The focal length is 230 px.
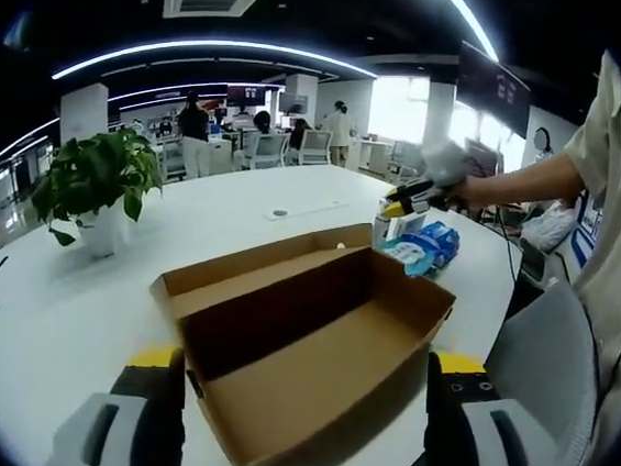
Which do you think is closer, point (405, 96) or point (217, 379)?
point (217, 379)

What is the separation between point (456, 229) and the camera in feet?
2.243

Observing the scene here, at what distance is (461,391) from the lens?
2.32 inches

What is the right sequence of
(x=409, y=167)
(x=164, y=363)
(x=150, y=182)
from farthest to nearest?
1. (x=409, y=167)
2. (x=150, y=182)
3. (x=164, y=363)

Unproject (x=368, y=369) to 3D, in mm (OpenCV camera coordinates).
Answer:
(73, 167, 243)

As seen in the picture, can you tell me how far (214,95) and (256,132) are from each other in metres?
4.153

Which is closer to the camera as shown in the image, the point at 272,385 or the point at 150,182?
the point at 272,385

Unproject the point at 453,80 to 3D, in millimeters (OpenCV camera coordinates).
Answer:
(2779, -3027, 3156)

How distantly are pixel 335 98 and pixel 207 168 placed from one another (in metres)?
4.374

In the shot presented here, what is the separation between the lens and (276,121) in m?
3.604

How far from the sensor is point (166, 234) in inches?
19.90

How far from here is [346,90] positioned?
511.4 centimetres

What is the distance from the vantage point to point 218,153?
9.079 ft

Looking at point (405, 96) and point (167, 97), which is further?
point (167, 97)

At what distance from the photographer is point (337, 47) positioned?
3513 mm

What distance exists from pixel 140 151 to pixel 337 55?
4.939 m

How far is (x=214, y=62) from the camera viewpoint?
3.772m

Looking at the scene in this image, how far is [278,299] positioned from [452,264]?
0.437 m

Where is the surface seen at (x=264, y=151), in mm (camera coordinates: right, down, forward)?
(-552, -993, 2644)

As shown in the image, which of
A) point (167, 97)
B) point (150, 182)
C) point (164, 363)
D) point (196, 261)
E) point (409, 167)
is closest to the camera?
point (164, 363)

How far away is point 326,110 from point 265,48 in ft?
8.679

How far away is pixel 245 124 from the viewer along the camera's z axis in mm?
2988

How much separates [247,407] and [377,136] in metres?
5.425
